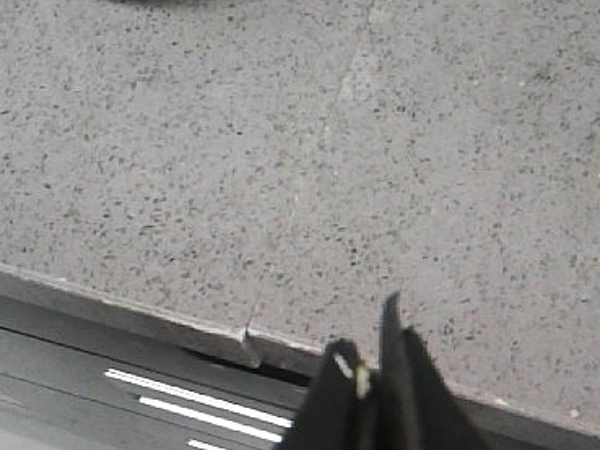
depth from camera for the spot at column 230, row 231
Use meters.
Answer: 0.316 meters.
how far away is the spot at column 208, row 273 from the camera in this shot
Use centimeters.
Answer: Depth: 31.0 centimeters.
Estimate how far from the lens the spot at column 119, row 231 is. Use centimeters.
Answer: It's 32.3 centimeters away.
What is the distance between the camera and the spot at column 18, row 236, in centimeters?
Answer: I'd say 32.9 centimeters.
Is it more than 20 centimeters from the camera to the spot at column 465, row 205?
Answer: Yes.
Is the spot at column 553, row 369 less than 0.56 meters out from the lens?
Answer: Yes.
